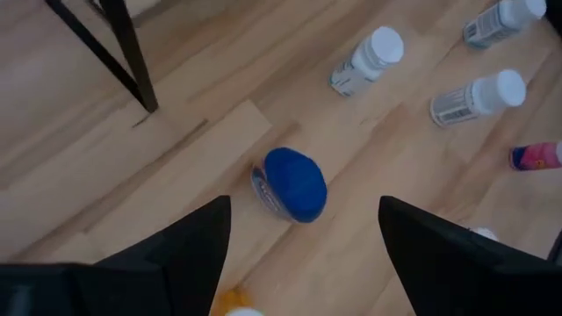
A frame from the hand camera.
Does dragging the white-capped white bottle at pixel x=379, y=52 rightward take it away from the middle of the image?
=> yes
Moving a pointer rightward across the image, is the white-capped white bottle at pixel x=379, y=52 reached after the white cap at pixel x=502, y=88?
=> no
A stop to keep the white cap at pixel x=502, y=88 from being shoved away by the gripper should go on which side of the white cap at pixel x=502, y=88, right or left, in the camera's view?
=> right
